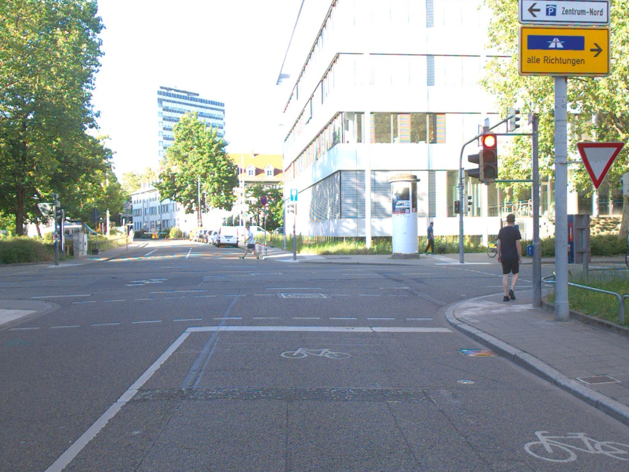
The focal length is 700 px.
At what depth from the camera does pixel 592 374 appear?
24.9 feet

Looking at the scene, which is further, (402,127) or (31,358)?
(402,127)

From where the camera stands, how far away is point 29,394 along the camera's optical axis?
7110mm

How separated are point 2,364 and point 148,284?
12.0 metres

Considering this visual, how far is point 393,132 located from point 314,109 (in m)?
15.8

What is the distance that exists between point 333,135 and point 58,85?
22806 mm

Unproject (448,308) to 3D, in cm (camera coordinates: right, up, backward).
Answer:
(272, -141, -1427)

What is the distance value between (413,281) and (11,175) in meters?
33.8

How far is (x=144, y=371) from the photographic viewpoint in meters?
7.93

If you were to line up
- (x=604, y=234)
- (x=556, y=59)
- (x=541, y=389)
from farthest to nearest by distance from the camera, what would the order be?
(x=604, y=234)
(x=556, y=59)
(x=541, y=389)

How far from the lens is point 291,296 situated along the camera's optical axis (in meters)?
16.1

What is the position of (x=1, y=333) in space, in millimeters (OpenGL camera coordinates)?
(-5273, -1566, -11868)

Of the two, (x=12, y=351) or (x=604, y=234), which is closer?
(x=12, y=351)

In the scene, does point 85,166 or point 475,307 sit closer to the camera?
point 475,307

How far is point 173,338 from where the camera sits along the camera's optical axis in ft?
33.9

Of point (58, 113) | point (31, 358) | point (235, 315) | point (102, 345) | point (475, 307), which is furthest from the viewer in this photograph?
point (58, 113)

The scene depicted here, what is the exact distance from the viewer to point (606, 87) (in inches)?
1324

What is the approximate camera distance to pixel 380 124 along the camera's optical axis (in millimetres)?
52263

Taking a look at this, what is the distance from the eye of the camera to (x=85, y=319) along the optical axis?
13.4 m

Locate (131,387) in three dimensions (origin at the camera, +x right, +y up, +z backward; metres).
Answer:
(-1.86, -1.46, -7.16)

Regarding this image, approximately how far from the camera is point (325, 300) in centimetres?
1560

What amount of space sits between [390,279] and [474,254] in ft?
57.0

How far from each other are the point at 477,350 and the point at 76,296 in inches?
466
